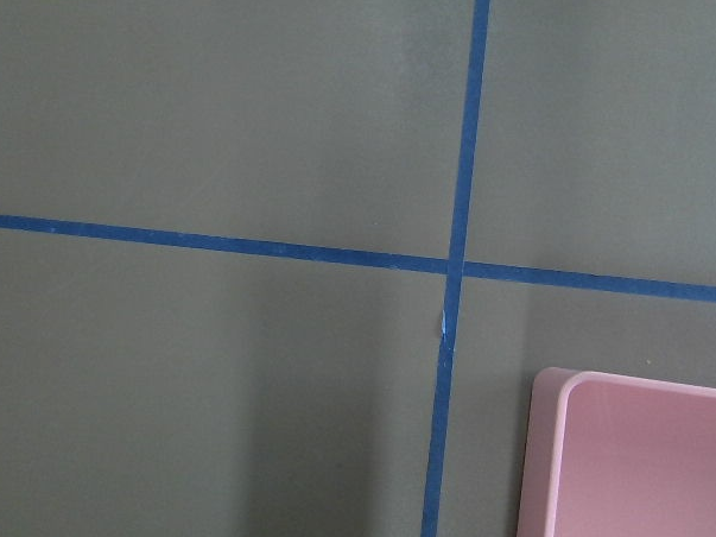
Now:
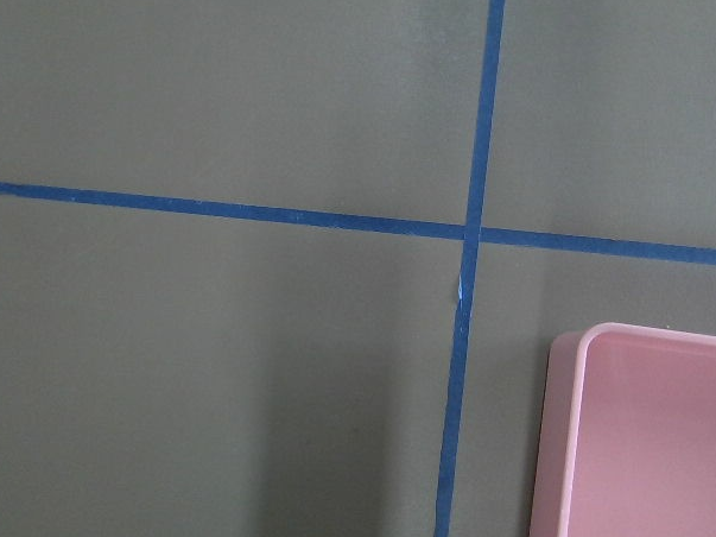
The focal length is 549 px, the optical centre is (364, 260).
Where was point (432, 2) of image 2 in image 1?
[415, 35]
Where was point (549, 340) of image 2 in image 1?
[532, 375]
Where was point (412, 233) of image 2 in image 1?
[395, 267]
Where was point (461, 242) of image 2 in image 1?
[444, 277]
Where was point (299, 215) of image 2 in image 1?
[282, 248]
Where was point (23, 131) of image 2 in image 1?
[1, 161]
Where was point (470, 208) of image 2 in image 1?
[453, 242]
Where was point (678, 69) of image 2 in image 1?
[659, 105]
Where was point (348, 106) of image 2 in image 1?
[331, 138]
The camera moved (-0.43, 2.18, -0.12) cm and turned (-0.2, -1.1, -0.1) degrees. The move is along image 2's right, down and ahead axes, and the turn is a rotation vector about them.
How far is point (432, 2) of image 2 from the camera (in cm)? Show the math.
Same point in image 1: (415, 35)
Lens distortion: small
Corrected for the turn = (415, 35) rotated by (0.2, 1.1, 0.1) degrees = (426, 32)
Disparity in y = 32 - 2 = 30 px
Pixels from centre = 32 - 260 = -228 px
Depth = (focal length * move down - pixels from centre * move ahead) / disparity = (549 * 2.18 - (-228) * (-0.12)) / 30 = (1196.82 - 27.36) / 30 = 1169.46 / 30 = 39.0 cm
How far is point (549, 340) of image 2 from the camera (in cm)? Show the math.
Same point in image 1: (532, 375)
Lens distortion: small
Corrected for the turn = (532, 375) rotated by (0.2, 1.1, 0.1) degrees = (543, 374)
Disparity in y = 374 - 340 = 34 px
Pixels from centre = 374 - 260 = 114 px
Depth = (focal length * move down - pixels from centre * move ahead) / disparity = (549 * 2.18 - 114 * (-0.12)) / 34 = (1196.82 - (-13.68)) / 34 = 1210.5 / 34 = 35.6 cm
